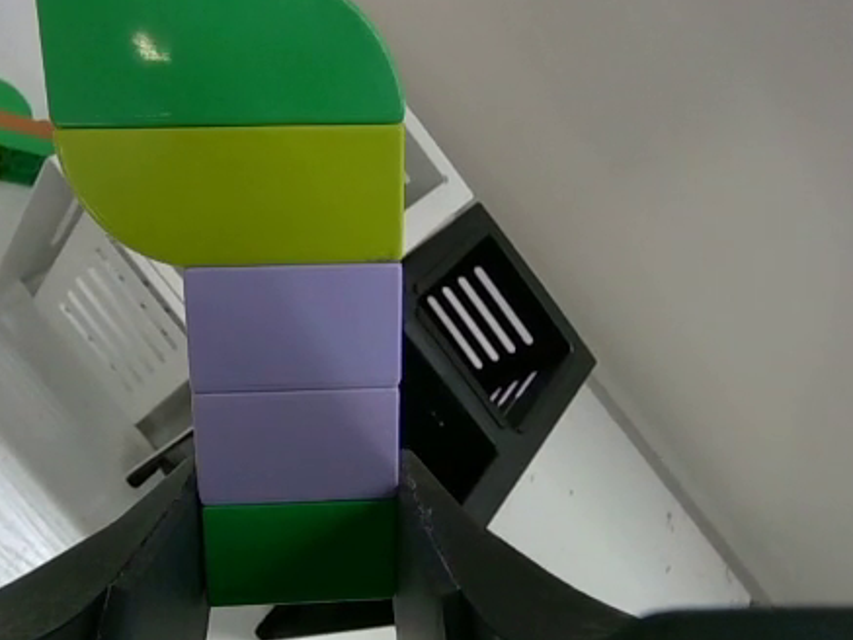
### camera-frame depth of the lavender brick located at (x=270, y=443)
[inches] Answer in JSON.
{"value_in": 4.7}

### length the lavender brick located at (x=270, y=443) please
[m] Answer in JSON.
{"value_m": 0.031}

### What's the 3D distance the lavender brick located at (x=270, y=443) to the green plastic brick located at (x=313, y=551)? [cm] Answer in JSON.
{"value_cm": 2.0}

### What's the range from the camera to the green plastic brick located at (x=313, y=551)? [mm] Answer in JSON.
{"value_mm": 126}

